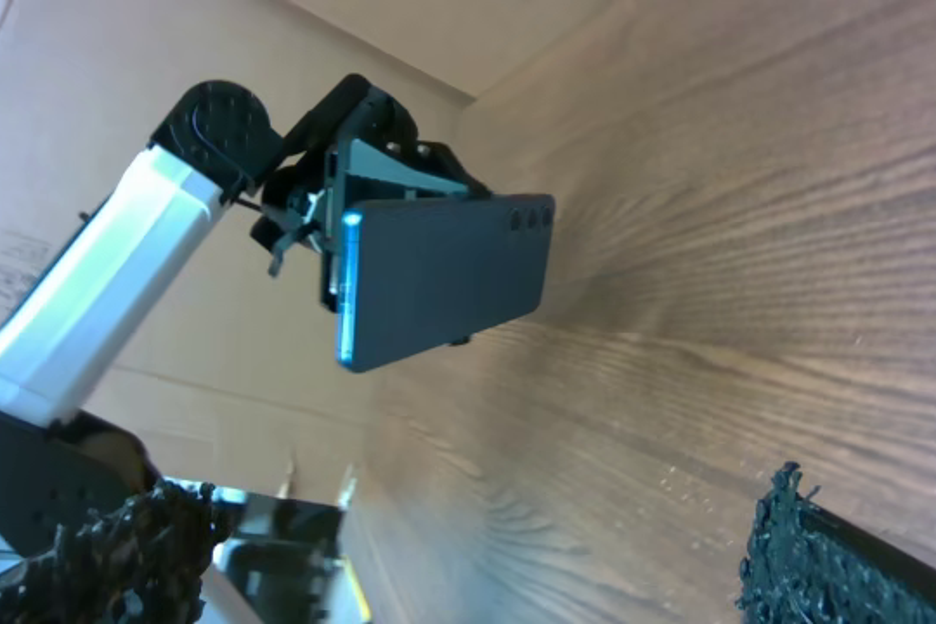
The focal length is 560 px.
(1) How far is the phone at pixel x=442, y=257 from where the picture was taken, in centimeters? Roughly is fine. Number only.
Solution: 27
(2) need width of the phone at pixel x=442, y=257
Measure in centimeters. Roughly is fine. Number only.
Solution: 8
